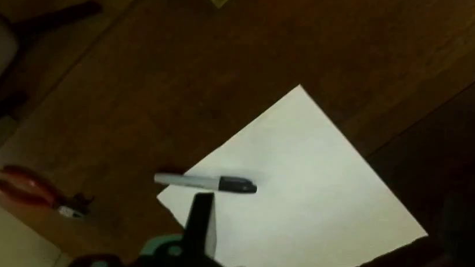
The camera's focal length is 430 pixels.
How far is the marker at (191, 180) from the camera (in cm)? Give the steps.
Actual size ≈ 13.6 cm
Edges: (154, 176), (256, 187)
Size in the image = √((256 - 154)² + (187 - 176)²) = 103 px
Distance from the camera = focal length × actual size / size in the image = 430 × 13.6 / 103 = 56.8 cm
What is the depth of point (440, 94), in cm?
52.0
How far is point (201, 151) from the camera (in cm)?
56.1
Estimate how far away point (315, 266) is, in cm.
65.5
